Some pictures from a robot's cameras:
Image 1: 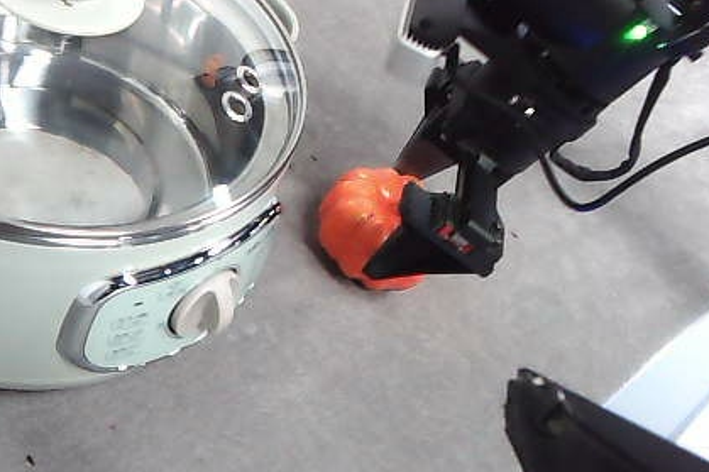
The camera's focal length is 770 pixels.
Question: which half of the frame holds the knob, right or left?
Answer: left

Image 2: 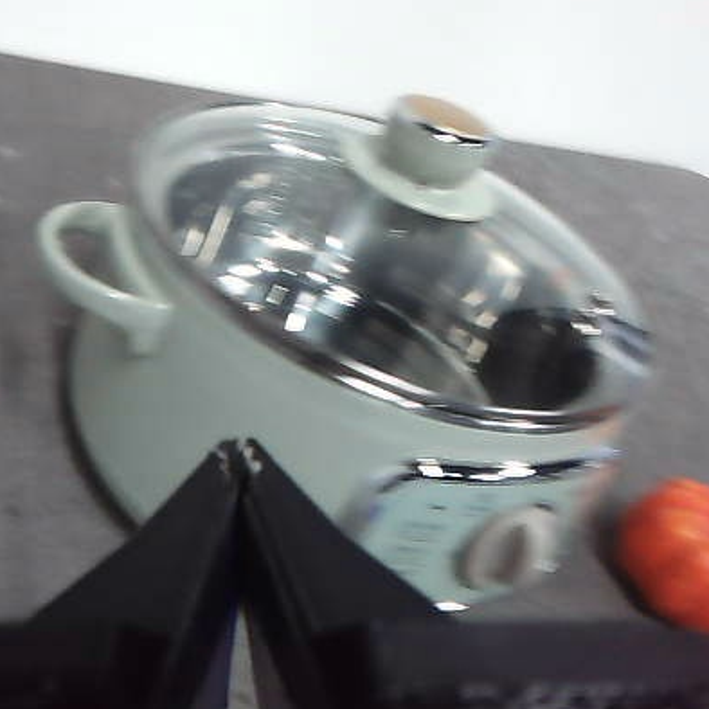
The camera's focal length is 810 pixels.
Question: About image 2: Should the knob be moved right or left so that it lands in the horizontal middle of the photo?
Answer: left

